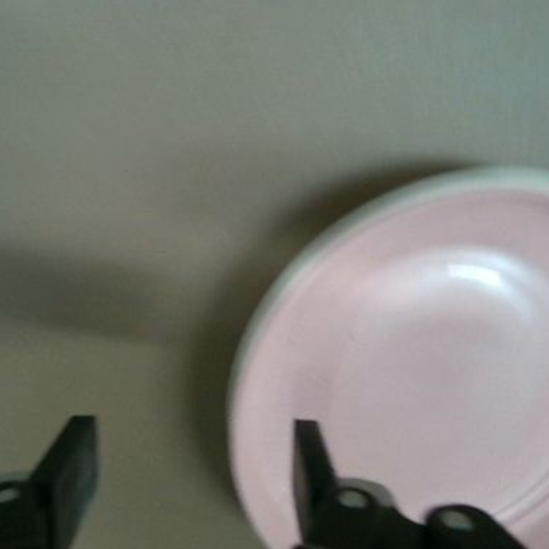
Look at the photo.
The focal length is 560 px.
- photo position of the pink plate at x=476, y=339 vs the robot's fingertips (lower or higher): Higher.
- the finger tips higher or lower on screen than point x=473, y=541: Higher.
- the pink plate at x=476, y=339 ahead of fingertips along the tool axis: 7.1 centimeters.
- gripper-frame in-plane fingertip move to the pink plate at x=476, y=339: 11.5 centimeters right, 2.1 centimeters up.
